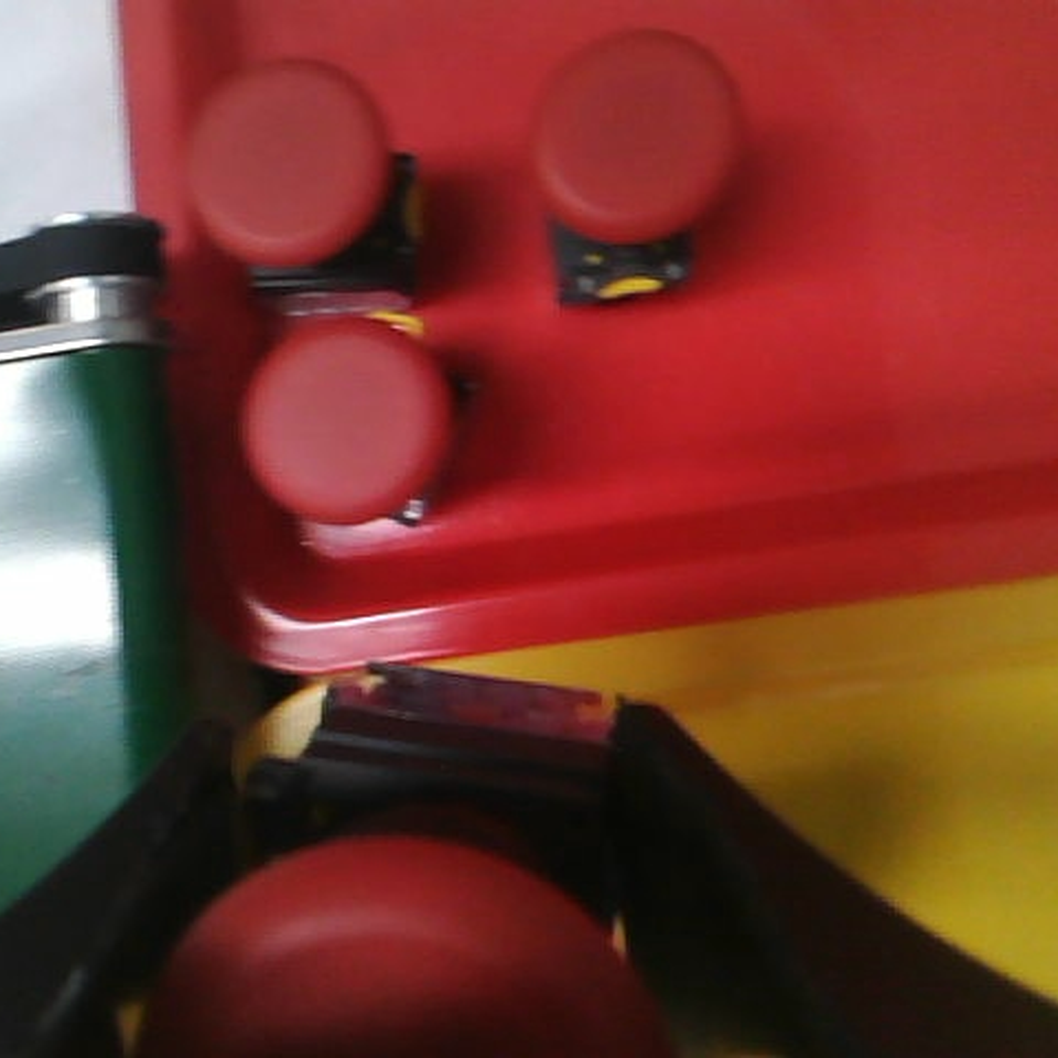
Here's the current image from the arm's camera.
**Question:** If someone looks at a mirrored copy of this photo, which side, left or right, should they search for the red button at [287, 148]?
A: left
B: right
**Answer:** B: right

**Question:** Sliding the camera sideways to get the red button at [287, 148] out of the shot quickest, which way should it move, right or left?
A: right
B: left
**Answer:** A: right

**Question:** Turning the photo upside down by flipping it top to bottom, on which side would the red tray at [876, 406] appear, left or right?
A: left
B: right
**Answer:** B: right

